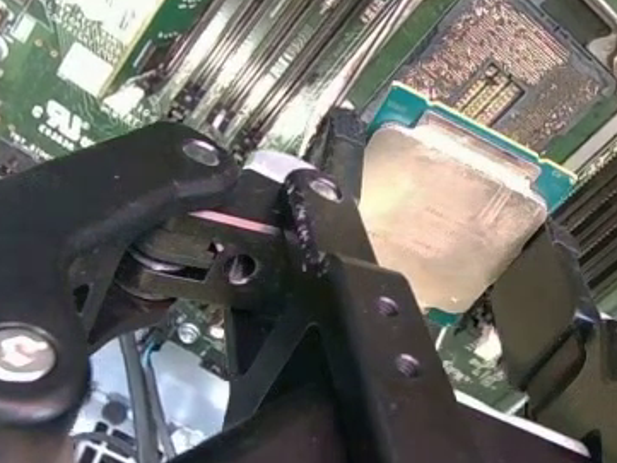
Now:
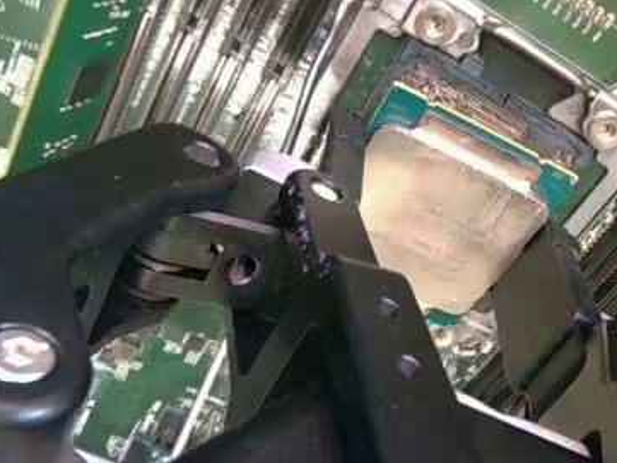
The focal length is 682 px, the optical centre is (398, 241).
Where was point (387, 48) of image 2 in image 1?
out of view
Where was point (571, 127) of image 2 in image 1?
[603, 62]
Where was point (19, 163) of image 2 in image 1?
[166, 7]
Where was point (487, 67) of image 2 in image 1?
[546, 0]
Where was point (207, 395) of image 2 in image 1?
hidden
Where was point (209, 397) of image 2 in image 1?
hidden
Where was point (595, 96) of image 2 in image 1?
out of view
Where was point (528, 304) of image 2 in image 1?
on the gripper
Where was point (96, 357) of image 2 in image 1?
hidden
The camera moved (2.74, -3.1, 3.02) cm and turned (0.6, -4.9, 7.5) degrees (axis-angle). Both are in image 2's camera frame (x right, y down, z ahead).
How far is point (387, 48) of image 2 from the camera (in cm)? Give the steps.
Same point in image 1: out of view, so can't triangulate
Estimated depth: about 15.0 cm
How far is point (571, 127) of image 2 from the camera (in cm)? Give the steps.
Same point in image 1: (603, 62)
Lens distortion: small
Corrected for the turn = (603, 62) rotated by (-0.6, 4.9, -7.5) degrees = (642, 35)
Shift in y = 35 - 127 = -92 px
Pixels from centre = 35 - 241 = -206 px
Depth = (focal length * move down - pixels from centre * move ahead) / shift = (682 * (-3.1) - (-206) * 3.02) / (-92) = (-2114.2 - (-622.12)) / (-92) = -1492.08 / (-92) = 16.2 cm
